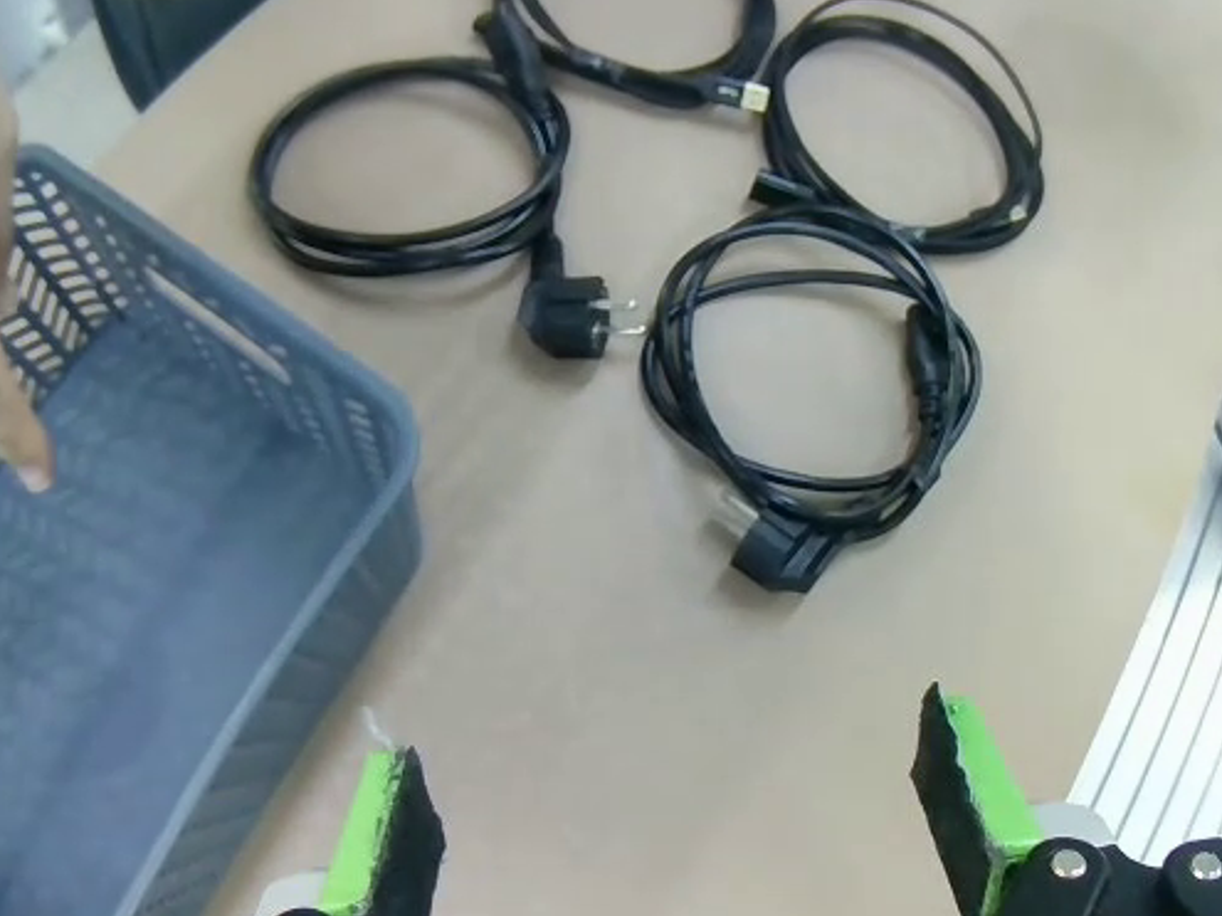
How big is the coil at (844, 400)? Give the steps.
True size ≈ 15.8 cm
Endpoints: (710, 240), (925, 497)
Size in the image = √((925 − 710)² + (497 − 240)²) = 335 px
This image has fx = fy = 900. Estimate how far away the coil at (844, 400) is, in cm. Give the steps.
Distance = focal length × true size / size in the image = 900 × 15.8 / 335 = 42.4 cm
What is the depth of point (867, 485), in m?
0.399
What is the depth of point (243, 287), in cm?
25.0
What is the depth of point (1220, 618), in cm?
59.8
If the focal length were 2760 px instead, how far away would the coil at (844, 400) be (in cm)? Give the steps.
Distance = focal length × true size / size in the image = 2760 × 15.8 / 335 = 130.2 cm
